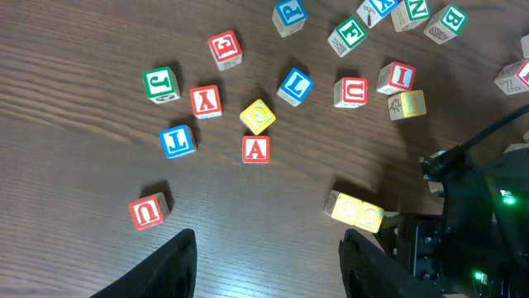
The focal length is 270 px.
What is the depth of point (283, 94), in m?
0.32
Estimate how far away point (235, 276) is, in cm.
32.5
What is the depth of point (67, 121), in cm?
30.8
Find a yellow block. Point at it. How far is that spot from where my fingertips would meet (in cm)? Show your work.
Where the fingertips would meet: at (263, 244), depth ≈ 9.5 cm
Yellow block: at (258, 117), depth ≈ 30.4 cm
Ahead = object depth - fingertip depth = 30.4 - 9.5 = 20.9 cm
Right of the fingertips ≈ -0.8 cm
Down from the fingertips ≈ -7.0 cm
Straight-line distance = sqrt(ahead^2 + right^2 + down^2) = sqrt(20.9^2 + (-0.8)^2 + (-7.0)^2) = 22.1 cm
